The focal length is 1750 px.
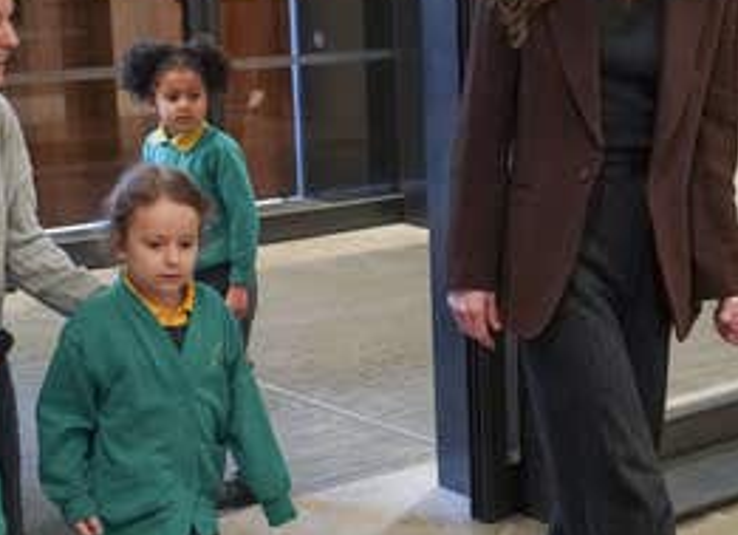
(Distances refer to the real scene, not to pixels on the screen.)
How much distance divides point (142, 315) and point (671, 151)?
0.86 meters

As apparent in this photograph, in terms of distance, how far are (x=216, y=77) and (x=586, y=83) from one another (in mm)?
1724

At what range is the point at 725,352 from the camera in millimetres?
4839

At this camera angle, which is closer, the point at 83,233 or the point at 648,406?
the point at 648,406

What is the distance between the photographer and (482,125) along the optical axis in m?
2.75

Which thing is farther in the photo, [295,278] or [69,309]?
[295,278]

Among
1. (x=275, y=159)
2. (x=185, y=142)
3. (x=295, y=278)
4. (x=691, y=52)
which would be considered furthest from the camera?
(x=275, y=159)

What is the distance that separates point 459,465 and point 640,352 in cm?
160

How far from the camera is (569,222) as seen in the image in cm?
266

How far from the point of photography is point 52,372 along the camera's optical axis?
2.74m

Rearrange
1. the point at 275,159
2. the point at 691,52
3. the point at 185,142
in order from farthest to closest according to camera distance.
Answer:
the point at 275,159, the point at 185,142, the point at 691,52

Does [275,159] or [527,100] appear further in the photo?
[275,159]

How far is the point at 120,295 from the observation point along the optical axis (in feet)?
9.00

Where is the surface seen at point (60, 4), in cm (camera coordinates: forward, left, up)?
(854, 148, 127)

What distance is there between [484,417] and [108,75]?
16.2 feet

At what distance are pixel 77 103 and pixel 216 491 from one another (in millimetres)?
6055

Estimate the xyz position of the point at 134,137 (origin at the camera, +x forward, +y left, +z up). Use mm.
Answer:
(8883, 1180, 653)

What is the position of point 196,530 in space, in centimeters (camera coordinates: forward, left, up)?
(278, 27, -42)

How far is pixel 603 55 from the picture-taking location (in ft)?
8.73

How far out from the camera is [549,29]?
2656mm

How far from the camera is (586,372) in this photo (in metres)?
2.67

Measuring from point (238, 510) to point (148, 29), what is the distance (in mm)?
4897

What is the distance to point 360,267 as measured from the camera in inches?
316
